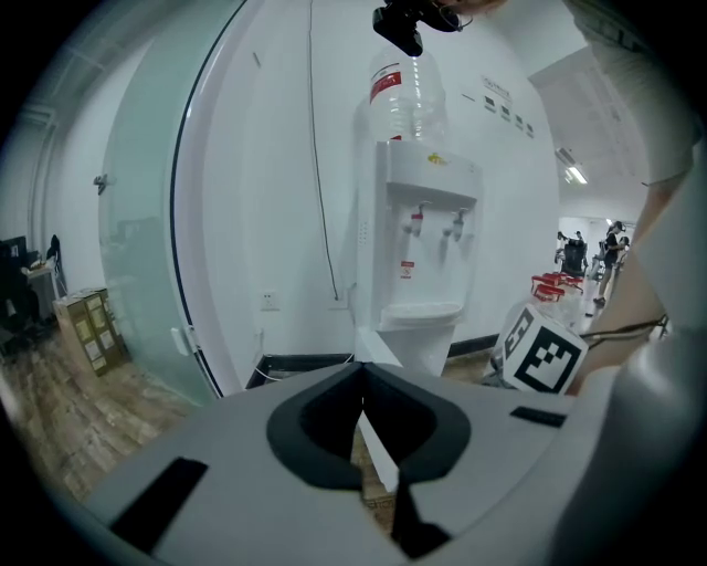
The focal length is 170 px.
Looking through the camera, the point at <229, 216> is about 46.3 cm away.
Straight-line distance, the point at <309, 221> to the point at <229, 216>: 28.3 cm.
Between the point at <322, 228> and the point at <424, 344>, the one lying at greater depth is the point at <322, 228>.
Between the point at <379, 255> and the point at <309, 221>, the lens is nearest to the point at <379, 255>.
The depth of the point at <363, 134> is 50.4 cm.
